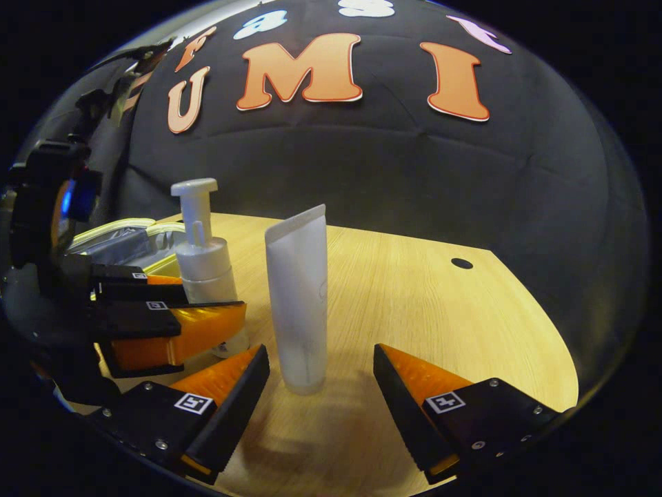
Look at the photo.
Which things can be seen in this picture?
white tube, pump bottle, clear case with yellow trim, gripper jaws, table, letters
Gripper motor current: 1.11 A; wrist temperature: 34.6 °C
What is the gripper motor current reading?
1.11 A
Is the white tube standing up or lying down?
standing upright
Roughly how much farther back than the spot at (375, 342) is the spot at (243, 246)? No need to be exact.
24 cm
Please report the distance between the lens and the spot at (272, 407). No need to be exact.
14 cm
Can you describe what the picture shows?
A gripper with black and orange fingers is positioned around a white tube on a wooden table, with a white pump bottle beside it and colourful letters on a black cloth behind.
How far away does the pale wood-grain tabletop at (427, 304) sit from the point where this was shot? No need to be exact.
30 cm
